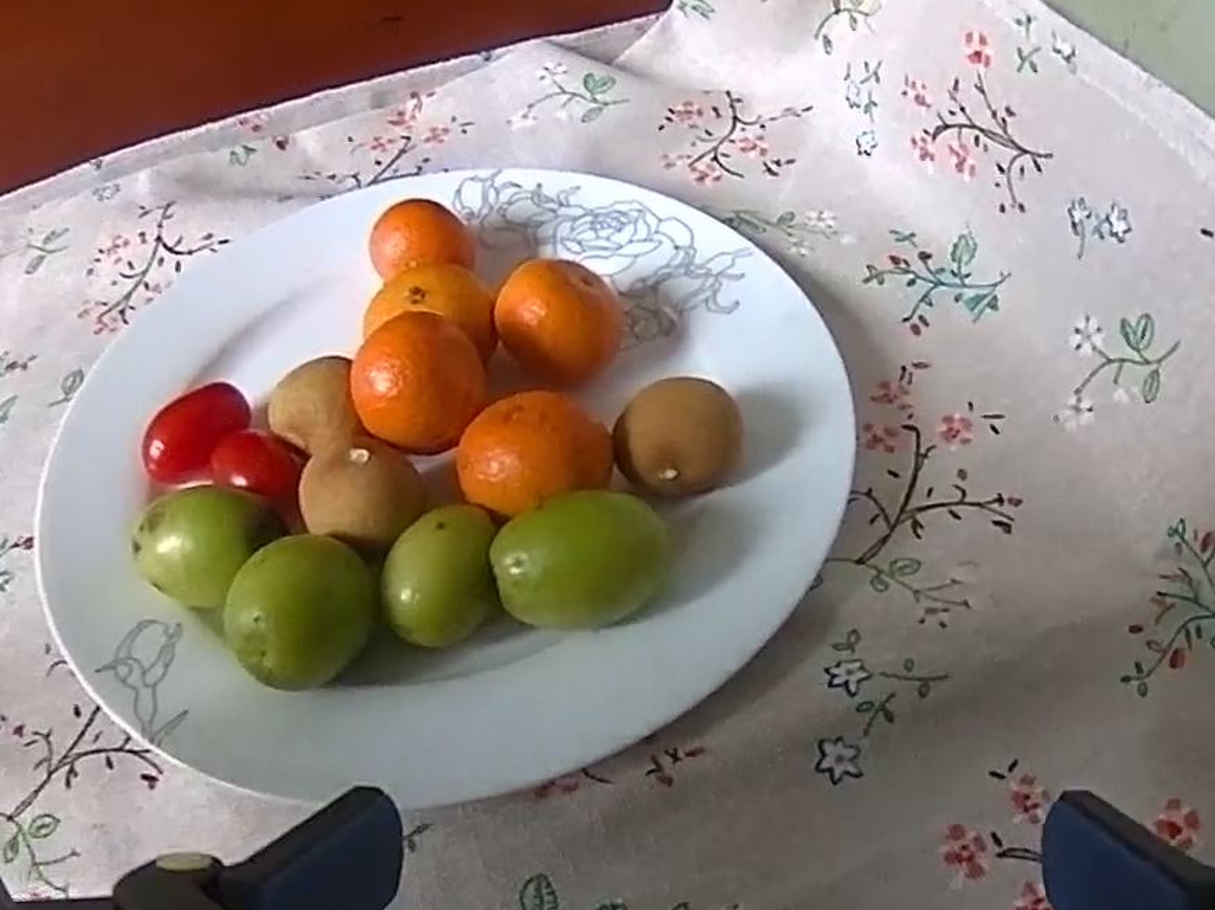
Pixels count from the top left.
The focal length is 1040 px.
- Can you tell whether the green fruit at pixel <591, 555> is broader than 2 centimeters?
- yes
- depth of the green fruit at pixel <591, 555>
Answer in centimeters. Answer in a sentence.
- The green fruit at pixel <591, 555> appears at a camera distance of 20.0 centimeters.
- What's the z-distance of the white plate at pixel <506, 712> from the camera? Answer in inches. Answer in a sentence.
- In this image, the depth of the white plate at pixel <506, 712> is roughly 7.9 inches.
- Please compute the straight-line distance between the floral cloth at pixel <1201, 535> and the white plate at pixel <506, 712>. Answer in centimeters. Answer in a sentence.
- The distance separating the floral cloth at pixel <1201, 535> and the white plate at pixel <506, 712> is roughly 15.7 centimeters.
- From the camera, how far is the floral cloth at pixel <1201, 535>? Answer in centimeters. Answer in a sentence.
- Looking through the camera, the floral cloth at pixel <1201, 535> is about 21.8 centimeters away.
